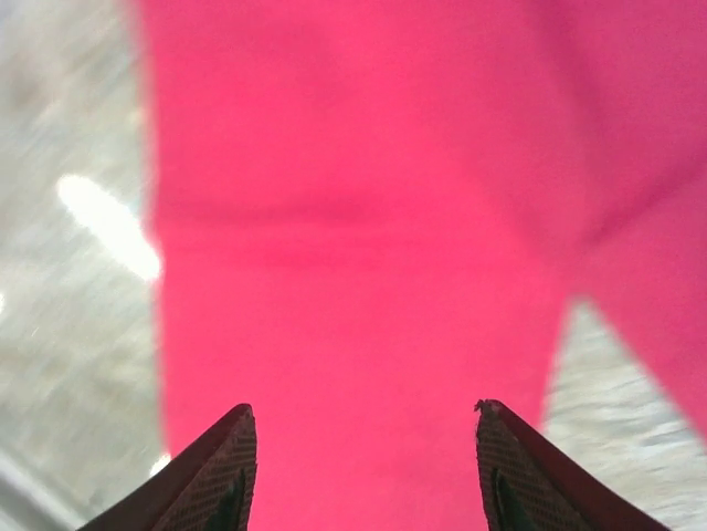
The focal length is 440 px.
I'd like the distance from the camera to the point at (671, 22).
18.8 centimeters
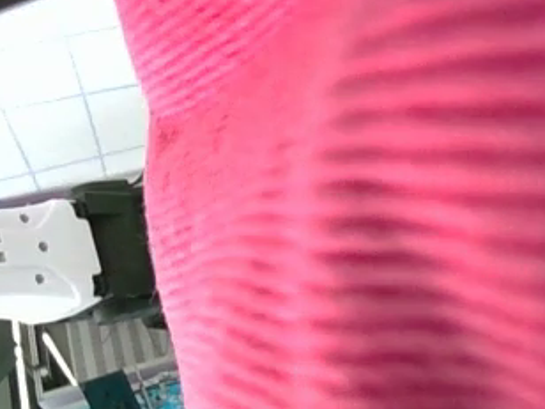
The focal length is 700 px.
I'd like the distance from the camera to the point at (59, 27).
71.0 centimeters
